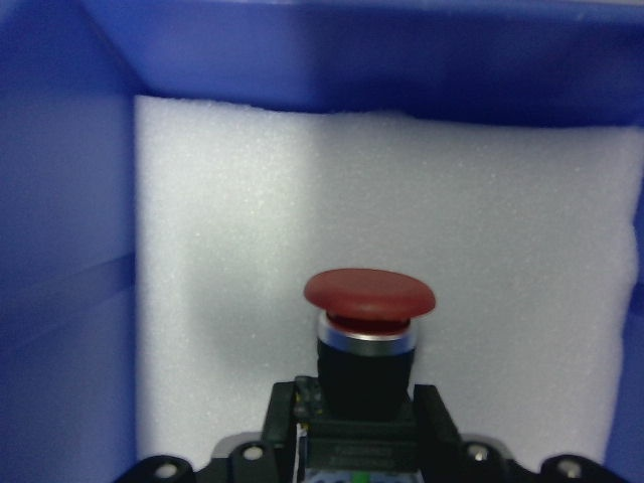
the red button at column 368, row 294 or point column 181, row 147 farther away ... Point column 181, row 147.
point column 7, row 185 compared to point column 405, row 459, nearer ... Point column 7, row 185.
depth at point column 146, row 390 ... 17 cm.
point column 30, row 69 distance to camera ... 10 cm.
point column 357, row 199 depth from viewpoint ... 16 cm.
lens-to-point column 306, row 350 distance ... 17 cm.
